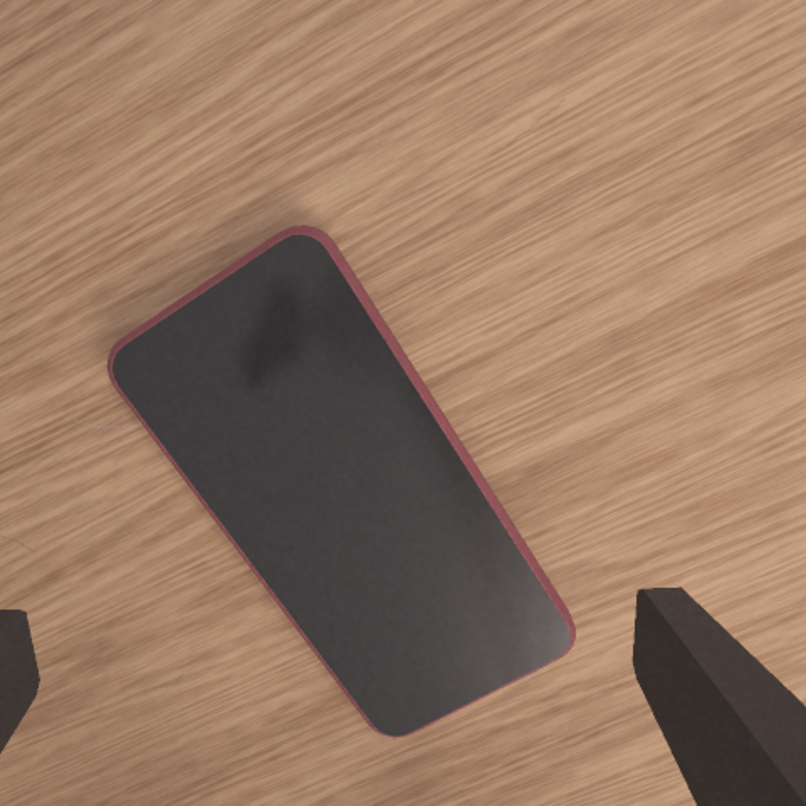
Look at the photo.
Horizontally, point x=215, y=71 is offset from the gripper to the left.
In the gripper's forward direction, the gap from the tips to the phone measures 8.7 cm.
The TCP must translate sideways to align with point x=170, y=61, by 4.4 cm to the left.
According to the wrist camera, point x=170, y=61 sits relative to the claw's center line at 9.3 cm up.
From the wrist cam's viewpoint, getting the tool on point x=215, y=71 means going up.
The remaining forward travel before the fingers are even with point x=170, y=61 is 9.7 cm.
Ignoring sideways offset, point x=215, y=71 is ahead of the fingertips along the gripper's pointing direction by 9.7 cm.
